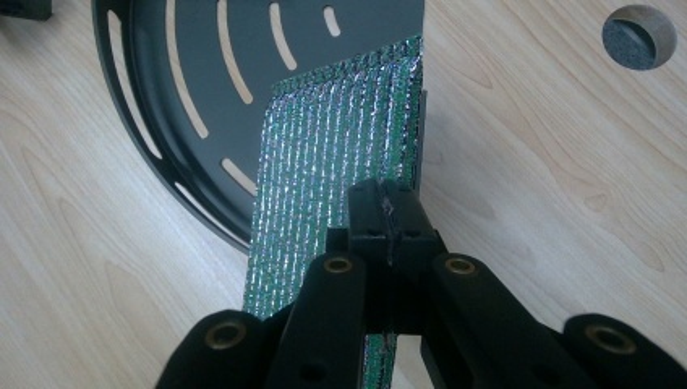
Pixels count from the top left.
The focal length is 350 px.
How far is the spot at pixel [577, 102] to the spot at pixel [582, 221], in m? Round it. Format: JSON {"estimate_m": 0.08}
how far is the spot at pixel [559, 271] from the spot at pixel [253, 75] in real life
(Unit: m) Round it. Format: JSON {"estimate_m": 0.25}
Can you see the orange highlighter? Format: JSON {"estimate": false}
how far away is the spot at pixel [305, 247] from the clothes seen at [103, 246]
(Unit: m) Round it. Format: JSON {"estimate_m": null}
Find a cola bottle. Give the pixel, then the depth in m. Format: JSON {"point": null, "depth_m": null}
